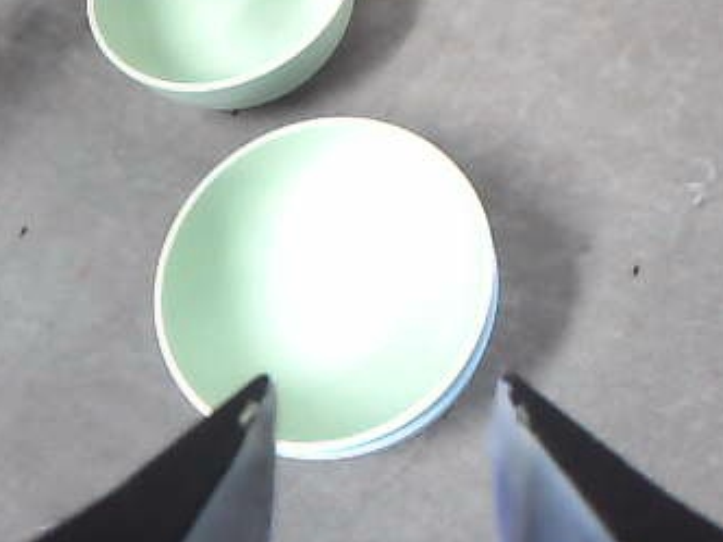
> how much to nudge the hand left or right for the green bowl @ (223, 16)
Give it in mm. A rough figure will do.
left by 87mm
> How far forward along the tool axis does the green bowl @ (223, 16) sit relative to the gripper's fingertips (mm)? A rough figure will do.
412mm
